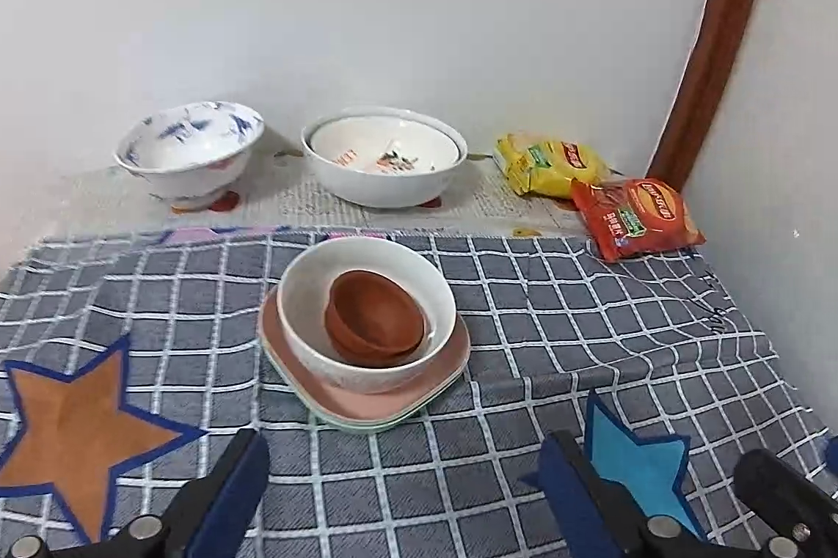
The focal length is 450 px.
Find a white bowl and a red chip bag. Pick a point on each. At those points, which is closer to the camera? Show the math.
White bowl: at (303, 290), depth ≈ 31.1 cm
Red chip bag: at (633, 218), depth ≈ 49.2 cm
Compare the depths: 31.1 < 49.2
Answer: white bowl
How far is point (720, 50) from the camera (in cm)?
51.2
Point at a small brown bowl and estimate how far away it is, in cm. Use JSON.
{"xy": [373, 320], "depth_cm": 32.4}
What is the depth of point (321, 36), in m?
0.49
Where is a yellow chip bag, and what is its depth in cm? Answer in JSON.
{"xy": [536, 165], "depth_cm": 54.7}
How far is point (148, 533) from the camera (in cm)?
6.8
